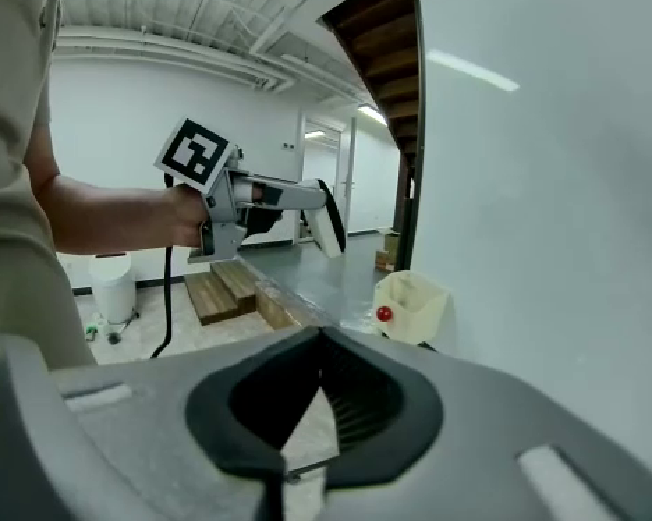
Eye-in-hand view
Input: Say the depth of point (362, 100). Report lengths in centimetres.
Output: approx. 263 cm
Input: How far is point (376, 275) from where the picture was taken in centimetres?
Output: approx. 235 cm
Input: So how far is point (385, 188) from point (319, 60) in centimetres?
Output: approx. 328 cm
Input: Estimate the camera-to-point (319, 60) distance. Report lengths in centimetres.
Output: approx. 187 cm
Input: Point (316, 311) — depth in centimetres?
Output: approx. 158 cm
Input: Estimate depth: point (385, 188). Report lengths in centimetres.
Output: approx. 470 cm
